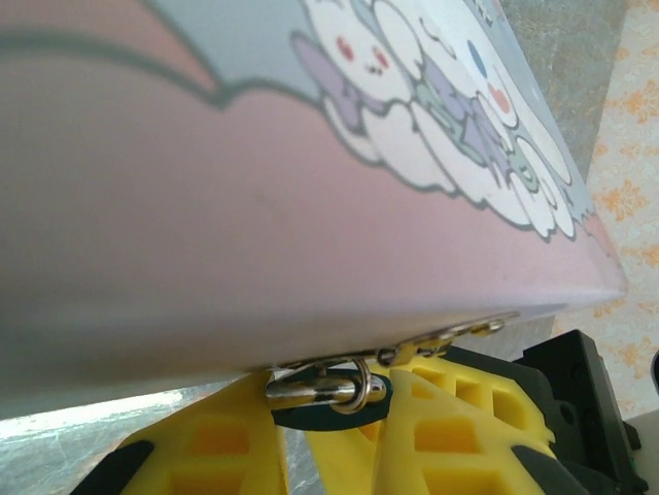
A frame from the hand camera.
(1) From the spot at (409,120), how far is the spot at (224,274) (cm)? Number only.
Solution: 5.4
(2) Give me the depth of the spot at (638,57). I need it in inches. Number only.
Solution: 22.9
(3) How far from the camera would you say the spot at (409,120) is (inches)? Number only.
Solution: 3.3
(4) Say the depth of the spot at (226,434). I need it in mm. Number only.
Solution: 67
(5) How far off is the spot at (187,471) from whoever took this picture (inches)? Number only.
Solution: 2.2
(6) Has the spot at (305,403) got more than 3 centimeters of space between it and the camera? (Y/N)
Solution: Y.
